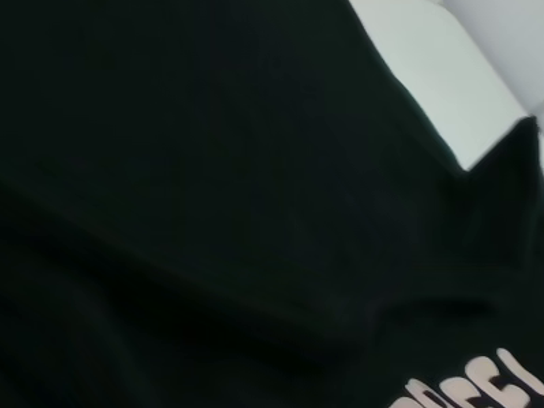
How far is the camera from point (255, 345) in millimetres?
316

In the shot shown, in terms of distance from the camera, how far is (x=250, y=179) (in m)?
0.390

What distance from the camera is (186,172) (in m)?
0.360

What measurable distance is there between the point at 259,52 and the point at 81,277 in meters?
0.221

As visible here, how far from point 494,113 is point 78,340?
663mm

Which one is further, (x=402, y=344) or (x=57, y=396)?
(x=402, y=344)

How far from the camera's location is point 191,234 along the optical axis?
336mm

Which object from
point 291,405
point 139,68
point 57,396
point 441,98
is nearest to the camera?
point 57,396

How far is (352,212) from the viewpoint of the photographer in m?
0.436

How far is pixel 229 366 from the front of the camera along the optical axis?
30.1cm

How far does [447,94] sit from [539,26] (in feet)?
0.858

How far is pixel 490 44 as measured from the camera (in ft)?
3.224

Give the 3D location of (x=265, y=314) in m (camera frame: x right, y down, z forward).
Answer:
(-0.003, 0.042, 0.317)

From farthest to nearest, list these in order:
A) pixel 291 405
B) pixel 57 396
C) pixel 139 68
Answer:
pixel 139 68
pixel 291 405
pixel 57 396

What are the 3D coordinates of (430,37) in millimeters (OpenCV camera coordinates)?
(161, -169, 843)

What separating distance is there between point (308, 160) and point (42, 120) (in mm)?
160

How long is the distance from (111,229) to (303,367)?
95 millimetres

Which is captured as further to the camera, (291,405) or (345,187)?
(345,187)

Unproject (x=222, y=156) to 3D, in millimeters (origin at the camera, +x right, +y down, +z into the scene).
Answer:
(-23, -22, 386)

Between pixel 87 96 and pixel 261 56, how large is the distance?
13.8cm

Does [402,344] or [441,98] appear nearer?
[402,344]

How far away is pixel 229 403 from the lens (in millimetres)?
283

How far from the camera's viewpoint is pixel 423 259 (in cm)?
46.0
